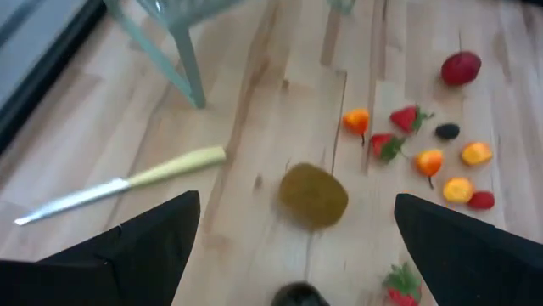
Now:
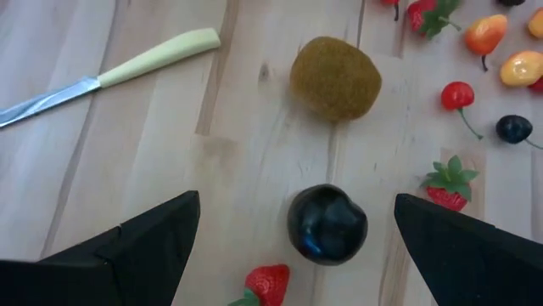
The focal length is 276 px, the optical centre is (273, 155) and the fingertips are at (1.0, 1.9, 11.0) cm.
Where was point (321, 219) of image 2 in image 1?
out of view
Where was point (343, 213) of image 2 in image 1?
out of view
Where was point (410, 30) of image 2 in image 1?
[373, 154]
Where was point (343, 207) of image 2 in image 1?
[315, 303]
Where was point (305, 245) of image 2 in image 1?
out of view
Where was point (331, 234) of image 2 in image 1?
out of view
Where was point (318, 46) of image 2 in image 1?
[300, 172]
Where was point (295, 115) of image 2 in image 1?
[281, 220]
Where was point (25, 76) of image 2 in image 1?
[68, 176]
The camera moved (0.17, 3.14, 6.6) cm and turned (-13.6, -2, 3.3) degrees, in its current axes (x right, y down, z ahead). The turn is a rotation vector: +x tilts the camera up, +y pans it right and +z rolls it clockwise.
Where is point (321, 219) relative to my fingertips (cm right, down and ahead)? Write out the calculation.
Same point in image 1: out of view, so can't triangulate
Depth by eye ≈ 18.3 cm
Right of the camera = (x − centre x) × depth ÷ focal length = (321 − 273) × 18.3 ÷ 276 = 3.2 cm
Down from the camera = (y − centre y) × depth ÷ focal length = (219 − 155) × 18.3 ÷ 276 = 4.2 cm
From the fingertips = (right, down, depth) − fingertips = (3.2, 4.2, 18.3) − (1.0, 1.9, 11.0) = (2.2, 2.3, 7.3) cm
Between the fingers? no
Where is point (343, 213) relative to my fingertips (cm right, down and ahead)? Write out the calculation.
Same point in image 1: out of view, so can't triangulate
Depth by eye ≈ 18.4 cm
Right of the camera = (x − centre x) × depth ÷ focal length = (343 − 273) × 18.4 ÷ 276 = 4.7 cm
Down from the camera = (y − centre y) × depth ÷ focal length = (213 − 155) × 18.4 ÷ 276 = 3.9 cm
From the fingertips = (right, down, depth) − fingertips = (4.7, 3.9, 18.4) − (1.0, 1.9, 11.0) = (3.7, 2.0, 7.4) cm
Between the fingers? no
